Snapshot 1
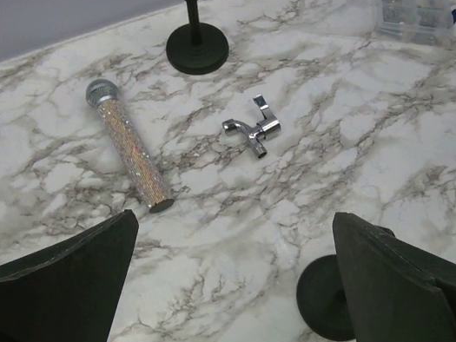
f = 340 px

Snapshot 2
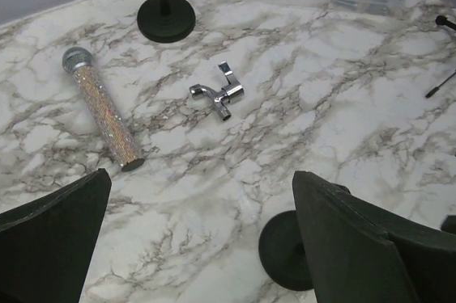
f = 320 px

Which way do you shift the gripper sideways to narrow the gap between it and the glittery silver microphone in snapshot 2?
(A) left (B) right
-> (A)
